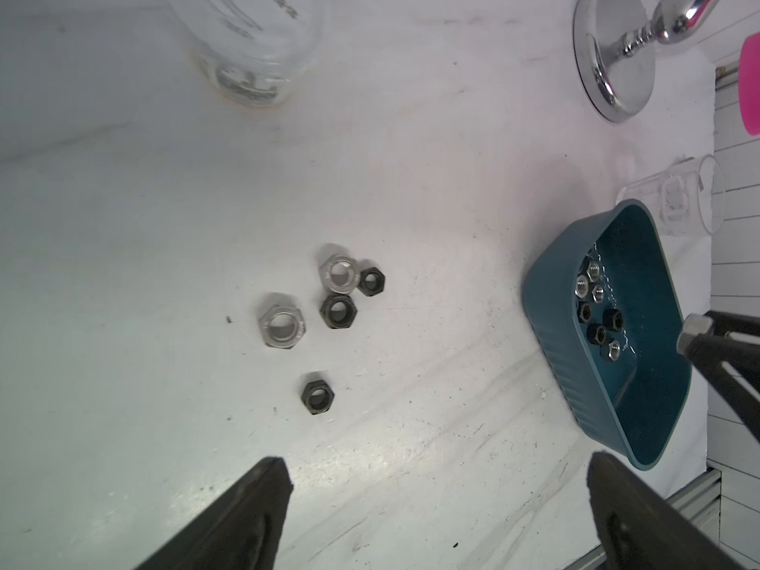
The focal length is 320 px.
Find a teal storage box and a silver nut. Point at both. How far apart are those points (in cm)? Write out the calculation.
Teal storage box: pixel (626, 396), depth ≈ 39.8 cm
Silver nut: pixel (338, 271), depth ≈ 21.7 cm
Offset in the image plane ≈ 33.5 cm
Depth offset = 39.8 - 21.7 = 18.1 cm
Straight-line distance = √(offset in the image plane² + depth offset²) = √(33.5² + 18.1²) = 38.1 cm
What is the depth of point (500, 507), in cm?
30.6
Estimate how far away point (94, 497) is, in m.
0.157
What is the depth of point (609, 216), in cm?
28.2
